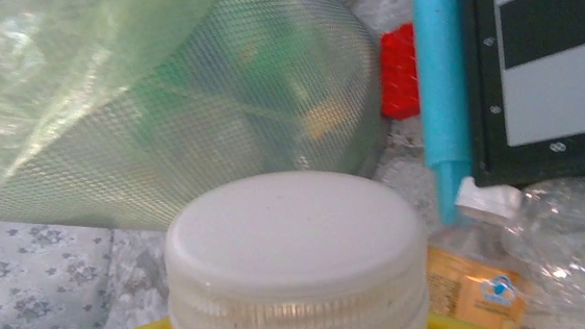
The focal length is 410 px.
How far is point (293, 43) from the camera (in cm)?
24.1
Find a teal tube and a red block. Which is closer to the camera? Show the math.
Teal tube: at (435, 57), depth ~ 25.1 cm
Red block: at (398, 73), depth ~ 28.7 cm
Comparison: 25.1 < 28.7
Answer: teal tube
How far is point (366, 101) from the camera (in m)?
0.285
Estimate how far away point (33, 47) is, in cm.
14.1
